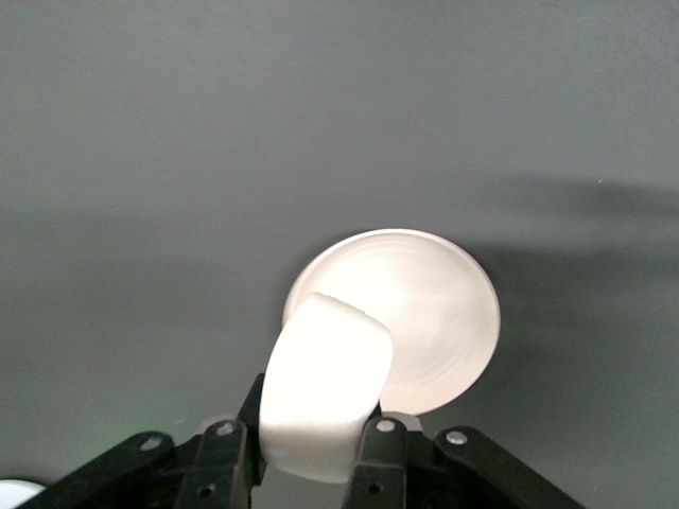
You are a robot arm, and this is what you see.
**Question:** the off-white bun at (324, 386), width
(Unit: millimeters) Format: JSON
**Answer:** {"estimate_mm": 36}

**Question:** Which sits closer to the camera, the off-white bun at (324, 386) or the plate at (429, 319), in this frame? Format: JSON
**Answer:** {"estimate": "off-white bun"}

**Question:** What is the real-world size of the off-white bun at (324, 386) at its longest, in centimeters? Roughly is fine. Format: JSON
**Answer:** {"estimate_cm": 6}

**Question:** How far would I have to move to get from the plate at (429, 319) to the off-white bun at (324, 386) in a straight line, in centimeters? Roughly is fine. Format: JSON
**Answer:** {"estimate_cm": 29}

